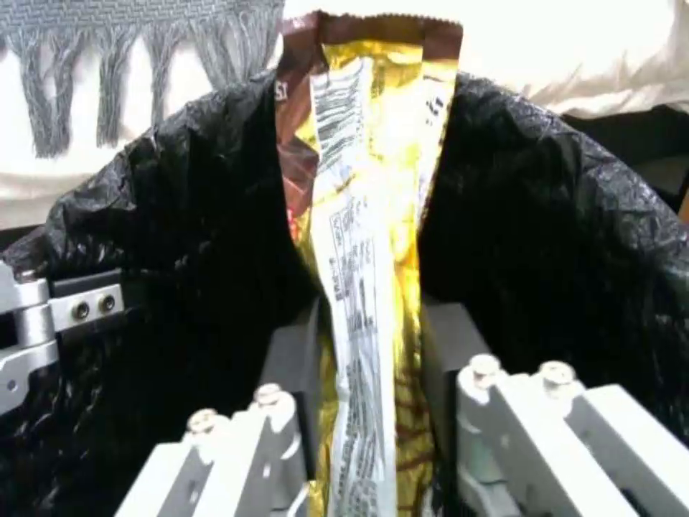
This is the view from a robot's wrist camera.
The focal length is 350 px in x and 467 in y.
- Find the distance between the surface at (140, 119) and the surface at (16, 83).
- Best guess: 11.0 cm.
- Checking: how far is the surface at (140, 119) from my camera right now?
- Roughly 40.1 cm.
- Tell me if the surface at (482, 65) is farther away than the surface at (133, 85).
- yep
- How far from the camera would you say the surface at (13, 126) is?
- 36.3 cm.
- How far does the camera sit from the surface at (16, 83)?
- Its depth is about 35.5 cm.
- Between the surface at (13, 126) and the surface at (133, 85), what's the distance?
- 11.9 cm or so.
- Could you estimate how far the surface at (563, 82) is from the camera?
- Maybe 61.2 cm.
